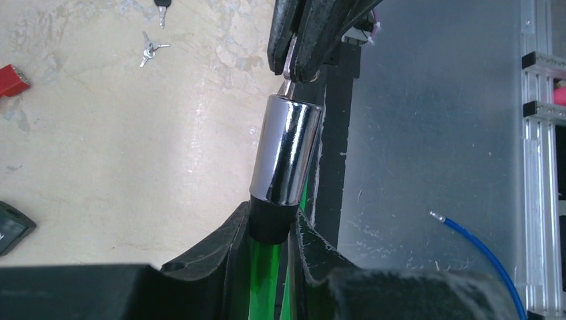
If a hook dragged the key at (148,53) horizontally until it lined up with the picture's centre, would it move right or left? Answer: right
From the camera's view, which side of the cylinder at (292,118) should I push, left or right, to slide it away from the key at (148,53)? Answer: left
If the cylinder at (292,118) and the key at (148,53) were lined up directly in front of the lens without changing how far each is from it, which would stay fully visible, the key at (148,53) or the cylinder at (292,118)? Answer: the cylinder
